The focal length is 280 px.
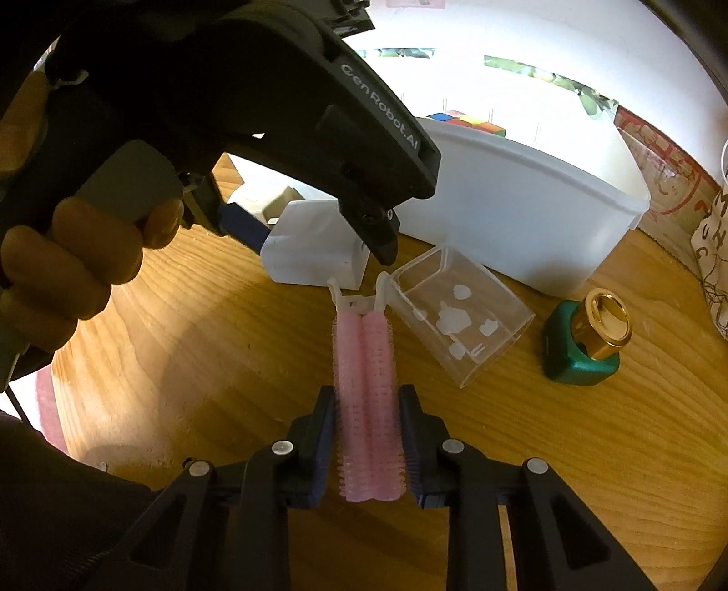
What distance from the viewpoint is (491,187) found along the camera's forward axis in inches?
4.29

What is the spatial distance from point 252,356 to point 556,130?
368 millimetres

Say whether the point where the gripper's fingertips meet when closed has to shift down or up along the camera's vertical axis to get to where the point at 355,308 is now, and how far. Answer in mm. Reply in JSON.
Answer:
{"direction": "up", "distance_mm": 43}

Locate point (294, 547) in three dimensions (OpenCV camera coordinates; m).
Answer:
(-0.036, 0.107, 0.098)

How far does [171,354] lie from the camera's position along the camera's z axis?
0.160 metres

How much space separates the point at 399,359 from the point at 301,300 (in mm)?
70

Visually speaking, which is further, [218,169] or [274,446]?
[218,169]

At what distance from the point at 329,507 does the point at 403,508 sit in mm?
34

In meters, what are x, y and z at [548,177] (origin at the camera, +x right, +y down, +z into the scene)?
(0.072, -0.058, 0.085)

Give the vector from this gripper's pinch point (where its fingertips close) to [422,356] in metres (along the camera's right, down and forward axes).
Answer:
(0.026, -0.019, 0.011)

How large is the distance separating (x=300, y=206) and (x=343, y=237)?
47mm

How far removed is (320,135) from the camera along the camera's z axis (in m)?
0.065

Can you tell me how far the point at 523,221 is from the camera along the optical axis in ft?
0.372

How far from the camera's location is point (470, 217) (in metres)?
0.133

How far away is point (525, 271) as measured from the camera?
140 mm

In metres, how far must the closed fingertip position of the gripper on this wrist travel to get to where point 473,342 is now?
0.059

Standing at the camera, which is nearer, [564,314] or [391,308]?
[564,314]

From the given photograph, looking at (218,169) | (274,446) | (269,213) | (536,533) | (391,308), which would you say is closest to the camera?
(536,533)

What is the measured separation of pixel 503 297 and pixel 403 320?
0.189ft

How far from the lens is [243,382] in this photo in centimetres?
14.5

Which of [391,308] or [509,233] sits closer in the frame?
[509,233]

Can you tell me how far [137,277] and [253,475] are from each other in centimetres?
26.8

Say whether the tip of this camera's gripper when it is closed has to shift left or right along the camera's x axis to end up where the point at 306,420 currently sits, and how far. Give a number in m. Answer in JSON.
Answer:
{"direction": "left", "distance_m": 0.023}

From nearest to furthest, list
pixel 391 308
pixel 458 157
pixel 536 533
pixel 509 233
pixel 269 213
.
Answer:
pixel 536 533 → pixel 458 157 → pixel 509 233 → pixel 391 308 → pixel 269 213

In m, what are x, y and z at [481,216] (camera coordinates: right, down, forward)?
(0.057, -0.054, 0.128)

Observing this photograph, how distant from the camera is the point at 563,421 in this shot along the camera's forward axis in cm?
11.2

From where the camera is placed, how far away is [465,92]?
0.770ft
